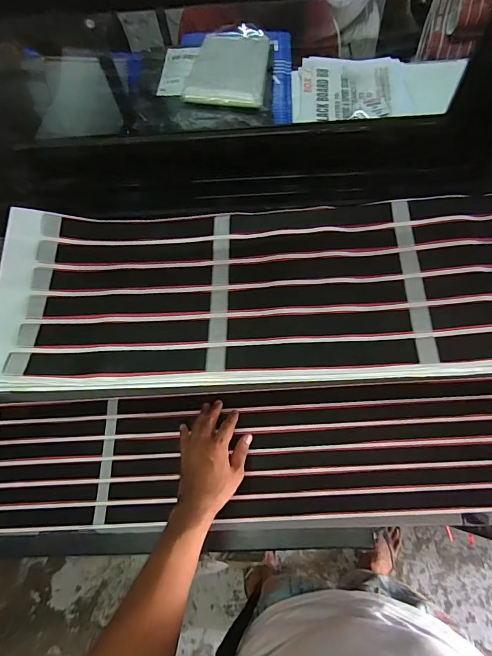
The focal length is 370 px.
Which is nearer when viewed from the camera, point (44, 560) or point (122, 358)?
point (122, 358)

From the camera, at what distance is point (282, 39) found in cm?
56.6

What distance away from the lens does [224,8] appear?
84.7cm

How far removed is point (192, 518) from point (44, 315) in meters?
0.322

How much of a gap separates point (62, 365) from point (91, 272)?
0.121m

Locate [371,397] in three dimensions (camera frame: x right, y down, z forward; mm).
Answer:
(240, 132, 691)

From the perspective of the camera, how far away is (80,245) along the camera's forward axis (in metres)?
0.469

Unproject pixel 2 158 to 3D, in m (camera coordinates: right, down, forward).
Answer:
(-0.285, -0.201, 0.443)

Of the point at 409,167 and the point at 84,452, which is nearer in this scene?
the point at 409,167

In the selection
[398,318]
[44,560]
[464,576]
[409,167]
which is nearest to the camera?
[398,318]

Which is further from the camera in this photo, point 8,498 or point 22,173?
point 8,498

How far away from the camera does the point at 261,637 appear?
0.469 meters

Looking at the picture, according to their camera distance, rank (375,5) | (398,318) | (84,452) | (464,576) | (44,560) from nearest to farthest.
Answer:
(398,318) < (84,452) < (375,5) < (464,576) < (44,560)

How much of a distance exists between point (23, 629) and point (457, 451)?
152.6 centimetres

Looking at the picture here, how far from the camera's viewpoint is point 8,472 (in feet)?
2.315

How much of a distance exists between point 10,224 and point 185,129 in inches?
9.33

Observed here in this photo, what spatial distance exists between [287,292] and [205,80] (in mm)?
294

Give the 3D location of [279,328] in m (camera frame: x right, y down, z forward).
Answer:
(0.039, 0.000, 0.410)

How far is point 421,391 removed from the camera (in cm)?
66.8

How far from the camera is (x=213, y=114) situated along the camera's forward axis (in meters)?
0.435

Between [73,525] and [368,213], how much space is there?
0.667m

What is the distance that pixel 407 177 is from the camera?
445 millimetres

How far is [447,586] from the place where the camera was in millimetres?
1196
